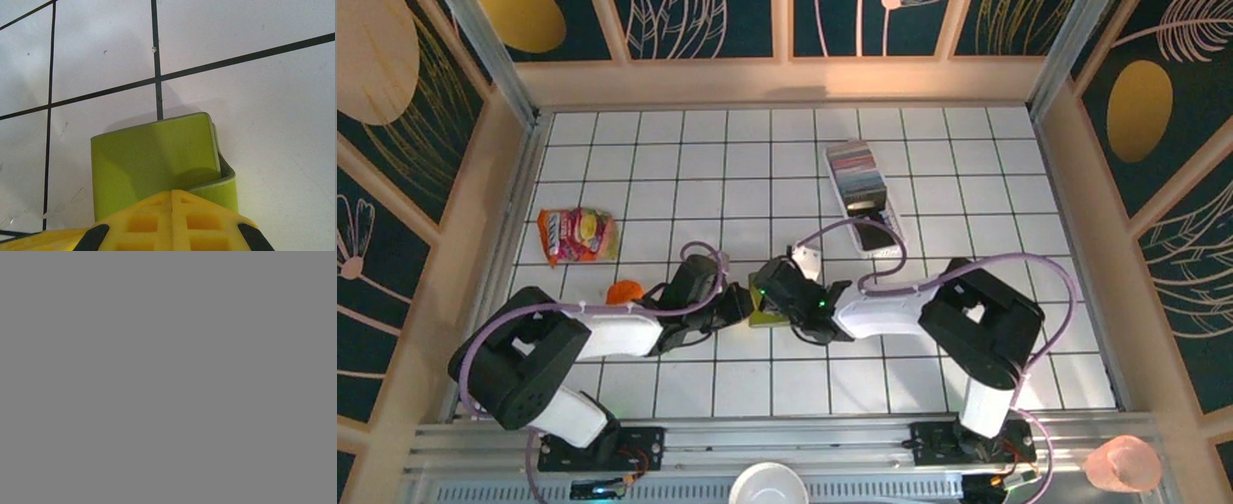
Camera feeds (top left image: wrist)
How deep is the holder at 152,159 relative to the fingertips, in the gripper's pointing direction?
Around 1.4 cm

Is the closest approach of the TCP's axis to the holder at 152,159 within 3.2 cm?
Yes

